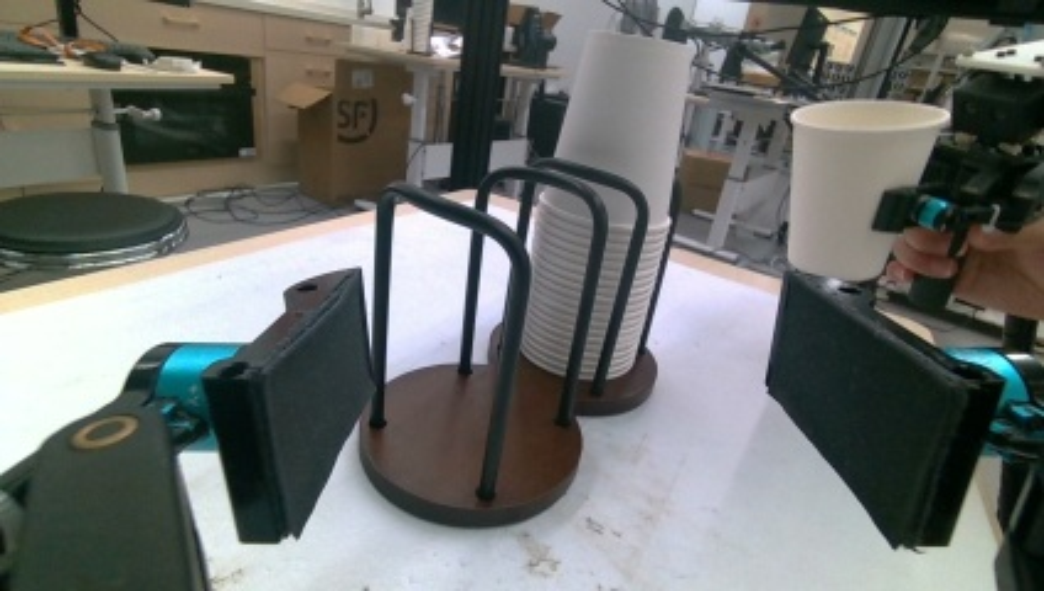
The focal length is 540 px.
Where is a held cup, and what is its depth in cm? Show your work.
Position in the image: (855, 185)
Opposite edges: (866, 279), (870, 100)
Size in pixels = √((870 − 866)² + (279 − 100)²) = 179 px
Actual size ≈ 10.6 cm
Depth = focal length × actual size ÷ size in pixels = 540 × 10.6 ÷ 179 = 32.0 cm
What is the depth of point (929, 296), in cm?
36.1
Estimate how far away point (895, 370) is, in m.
0.074
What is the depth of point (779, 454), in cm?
29.1
